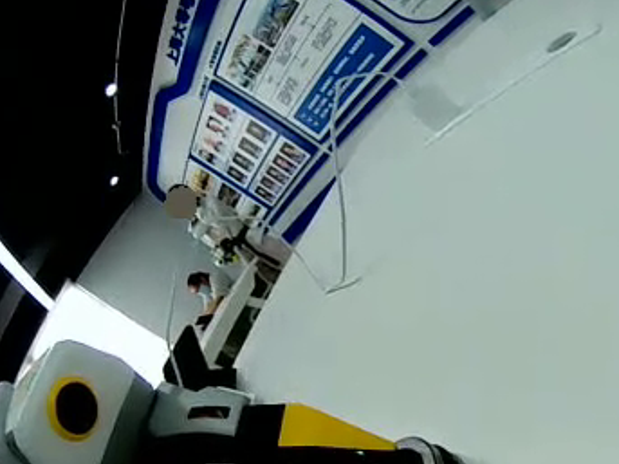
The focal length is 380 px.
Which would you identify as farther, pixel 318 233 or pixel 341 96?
pixel 341 96

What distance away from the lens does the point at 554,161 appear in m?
0.186

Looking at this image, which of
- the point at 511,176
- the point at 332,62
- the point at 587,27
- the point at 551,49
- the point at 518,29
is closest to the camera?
the point at 511,176

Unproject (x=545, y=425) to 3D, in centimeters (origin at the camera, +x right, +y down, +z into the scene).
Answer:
(7.5, 5.9, 9.3)

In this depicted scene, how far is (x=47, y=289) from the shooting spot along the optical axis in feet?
11.462

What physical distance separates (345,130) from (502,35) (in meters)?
2.181

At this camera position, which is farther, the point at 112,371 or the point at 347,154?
the point at 347,154

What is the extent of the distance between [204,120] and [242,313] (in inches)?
70.81

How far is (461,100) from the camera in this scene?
450 mm

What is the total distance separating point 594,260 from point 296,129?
2817mm

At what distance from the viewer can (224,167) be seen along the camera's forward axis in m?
3.479

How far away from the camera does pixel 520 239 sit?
172mm

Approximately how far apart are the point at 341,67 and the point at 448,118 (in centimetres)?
209.2

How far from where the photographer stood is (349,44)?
213.3 cm

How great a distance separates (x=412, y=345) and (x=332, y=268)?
27.0 cm

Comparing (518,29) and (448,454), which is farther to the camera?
(518,29)

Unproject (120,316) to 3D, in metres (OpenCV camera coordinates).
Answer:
(-2.164, 0.821, 3.884)

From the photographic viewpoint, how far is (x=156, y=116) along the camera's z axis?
10.822ft

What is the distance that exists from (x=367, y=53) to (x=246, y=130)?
124.0cm

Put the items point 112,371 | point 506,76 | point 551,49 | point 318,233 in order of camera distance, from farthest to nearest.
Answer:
point 318,233 > point 506,76 > point 551,49 > point 112,371

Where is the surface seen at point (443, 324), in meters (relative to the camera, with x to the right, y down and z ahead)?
(0.070, 0.047, 0.187)

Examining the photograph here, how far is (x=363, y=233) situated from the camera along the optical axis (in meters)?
0.441

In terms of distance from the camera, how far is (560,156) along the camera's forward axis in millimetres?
183
